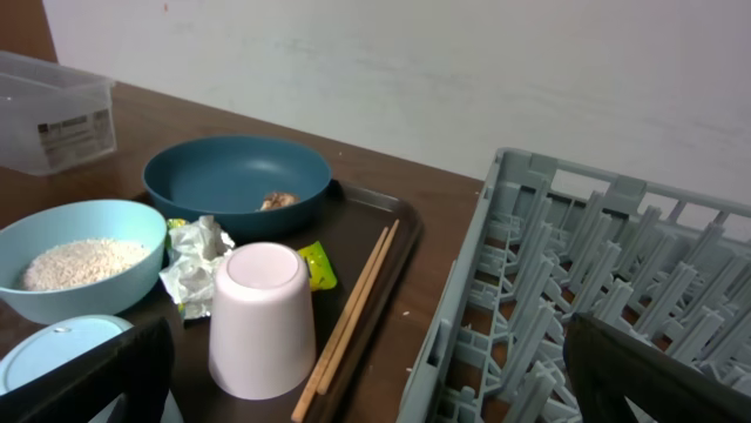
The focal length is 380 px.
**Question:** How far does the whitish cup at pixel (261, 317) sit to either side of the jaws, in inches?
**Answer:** Left by 2.6 inches.

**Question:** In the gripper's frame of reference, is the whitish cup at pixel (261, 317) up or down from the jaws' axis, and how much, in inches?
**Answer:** Down by 3.0 inches.

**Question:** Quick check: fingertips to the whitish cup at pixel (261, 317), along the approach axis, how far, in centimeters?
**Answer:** 10.2 centimeters.

